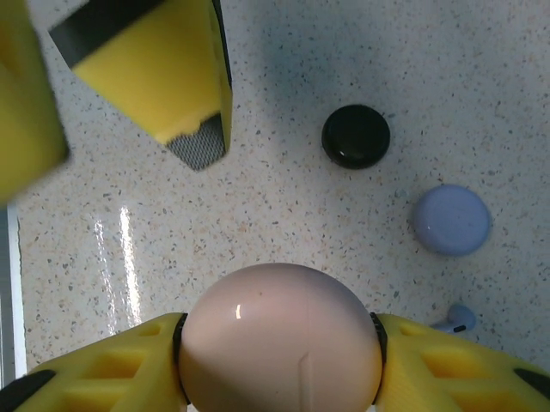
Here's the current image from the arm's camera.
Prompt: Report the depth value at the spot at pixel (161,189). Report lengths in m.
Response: ~0.253m.

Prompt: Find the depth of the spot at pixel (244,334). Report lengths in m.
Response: ~0.070m.

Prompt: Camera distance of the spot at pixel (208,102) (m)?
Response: ~0.114m.

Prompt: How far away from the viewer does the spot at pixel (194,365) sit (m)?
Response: ~0.073m.

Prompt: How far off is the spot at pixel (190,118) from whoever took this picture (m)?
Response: ~0.115m.

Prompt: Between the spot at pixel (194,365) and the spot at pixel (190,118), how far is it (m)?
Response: ~0.079m.

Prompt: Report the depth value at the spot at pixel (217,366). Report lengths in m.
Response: ~0.071m.

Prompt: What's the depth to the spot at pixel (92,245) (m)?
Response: ~0.243m.

